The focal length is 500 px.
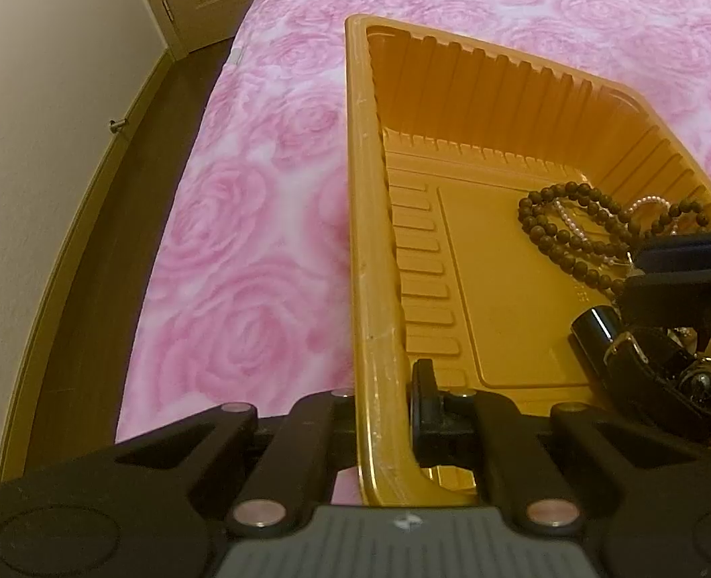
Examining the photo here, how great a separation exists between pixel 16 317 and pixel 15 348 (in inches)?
3.07

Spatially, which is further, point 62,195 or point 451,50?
point 62,195

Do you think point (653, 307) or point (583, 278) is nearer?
point (653, 307)

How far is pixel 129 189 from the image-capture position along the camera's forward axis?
1530mm

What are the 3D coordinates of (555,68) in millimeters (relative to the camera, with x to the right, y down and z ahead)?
(122, -136, 271)

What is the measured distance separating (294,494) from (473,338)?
0.487 ft

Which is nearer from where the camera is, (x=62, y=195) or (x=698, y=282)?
(x=698, y=282)

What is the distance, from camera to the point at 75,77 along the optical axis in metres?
1.370

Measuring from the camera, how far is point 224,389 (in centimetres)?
26.1

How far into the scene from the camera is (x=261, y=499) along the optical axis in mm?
65

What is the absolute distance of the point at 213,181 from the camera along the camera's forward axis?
38.4cm

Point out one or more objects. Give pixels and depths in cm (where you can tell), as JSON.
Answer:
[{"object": "black cylinder", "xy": [593, 332], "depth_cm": 19.5}, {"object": "brown bead necklace", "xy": [554, 239]}, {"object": "dark watch", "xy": [708, 387], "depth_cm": 15.6}, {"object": "orange plastic tray", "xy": [363, 225], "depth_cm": 14.8}]

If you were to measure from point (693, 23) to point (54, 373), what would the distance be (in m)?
1.482

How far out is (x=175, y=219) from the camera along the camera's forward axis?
1.201 ft

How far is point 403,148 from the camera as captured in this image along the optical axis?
10.80 inches

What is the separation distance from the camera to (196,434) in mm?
85

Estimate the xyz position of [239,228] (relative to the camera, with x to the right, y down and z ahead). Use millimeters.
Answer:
(-81, -41, 339)

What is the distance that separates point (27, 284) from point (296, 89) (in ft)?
3.534
